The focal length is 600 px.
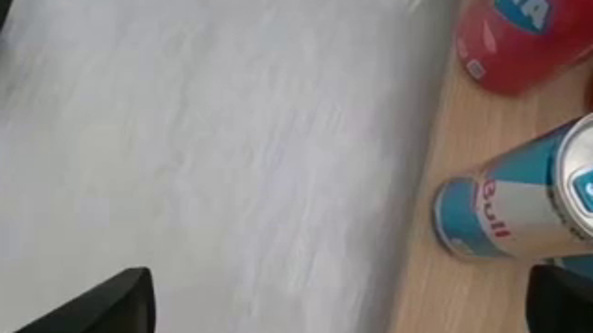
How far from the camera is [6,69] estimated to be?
1.210 feet

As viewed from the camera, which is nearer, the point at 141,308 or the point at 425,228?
the point at 141,308

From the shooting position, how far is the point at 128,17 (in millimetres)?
386

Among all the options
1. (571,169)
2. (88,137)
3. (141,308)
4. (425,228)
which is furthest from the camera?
(88,137)

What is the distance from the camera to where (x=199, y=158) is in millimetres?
374

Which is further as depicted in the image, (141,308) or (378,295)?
(378,295)

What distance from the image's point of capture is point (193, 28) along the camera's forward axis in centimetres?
39.0

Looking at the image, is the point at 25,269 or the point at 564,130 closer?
the point at 564,130

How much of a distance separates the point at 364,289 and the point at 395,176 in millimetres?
75

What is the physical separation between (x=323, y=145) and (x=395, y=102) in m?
0.06

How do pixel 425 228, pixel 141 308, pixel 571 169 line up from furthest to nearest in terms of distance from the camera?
1. pixel 425 228
2. pixel 571 169
3. pixel 141 308

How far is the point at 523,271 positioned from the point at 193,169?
204 mm

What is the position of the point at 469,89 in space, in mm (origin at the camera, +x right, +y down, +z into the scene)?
(101, -44, 357)

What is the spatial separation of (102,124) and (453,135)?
0.692 ft

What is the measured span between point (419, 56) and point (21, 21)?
0.840ft

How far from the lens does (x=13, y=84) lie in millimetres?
368

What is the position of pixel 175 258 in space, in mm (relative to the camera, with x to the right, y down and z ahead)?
(-74, 56, 360)

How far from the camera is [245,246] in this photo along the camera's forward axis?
14.45 inches

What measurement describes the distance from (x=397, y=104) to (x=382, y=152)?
3.4 centimetres

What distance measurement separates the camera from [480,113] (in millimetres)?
357

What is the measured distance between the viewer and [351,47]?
40.2 centimetres

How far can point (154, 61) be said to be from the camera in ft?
1.25

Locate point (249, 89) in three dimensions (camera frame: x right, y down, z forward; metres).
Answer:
(-0.030, -0.048, 0.387)
